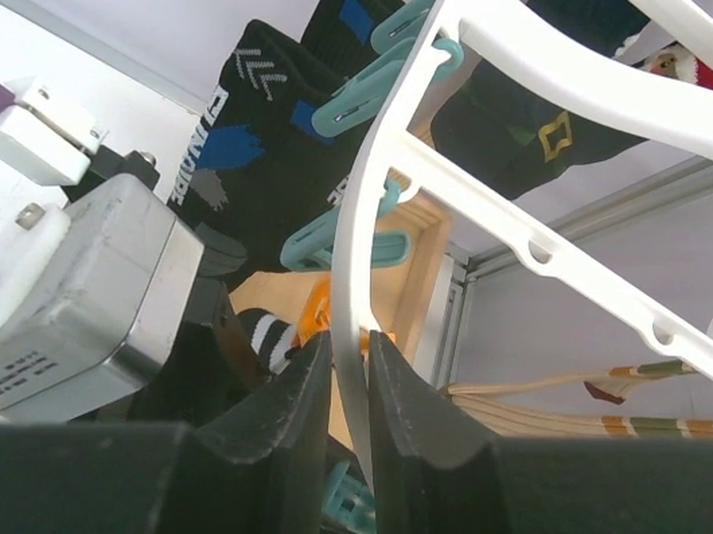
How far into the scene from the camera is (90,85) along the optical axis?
576 mm

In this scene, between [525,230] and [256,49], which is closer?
[525,230]

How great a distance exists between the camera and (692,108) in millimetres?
220

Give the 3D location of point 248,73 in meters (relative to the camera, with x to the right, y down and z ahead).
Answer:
(-0.048, -0.086, 0.235)

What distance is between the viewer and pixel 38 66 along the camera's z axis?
1.816ft

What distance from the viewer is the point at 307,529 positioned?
85mm

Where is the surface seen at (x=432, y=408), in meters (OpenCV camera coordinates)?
(0.013, 0.024, 0.088)

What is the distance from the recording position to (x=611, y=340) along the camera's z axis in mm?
566

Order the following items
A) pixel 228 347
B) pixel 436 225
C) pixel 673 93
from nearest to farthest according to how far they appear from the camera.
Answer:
1. pixel 228 347
2. pixel 673 93
3. pixel 436 225

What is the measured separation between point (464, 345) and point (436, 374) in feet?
0.246

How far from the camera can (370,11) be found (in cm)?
26.4

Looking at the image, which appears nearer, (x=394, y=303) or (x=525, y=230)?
(x=525, y=230)

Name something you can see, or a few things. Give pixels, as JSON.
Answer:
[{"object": "hanger", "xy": [350, 289]}]

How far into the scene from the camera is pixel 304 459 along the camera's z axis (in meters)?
0.079

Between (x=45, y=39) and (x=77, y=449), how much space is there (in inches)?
26.51

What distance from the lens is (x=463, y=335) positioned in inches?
30.10

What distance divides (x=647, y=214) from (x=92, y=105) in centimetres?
64.2
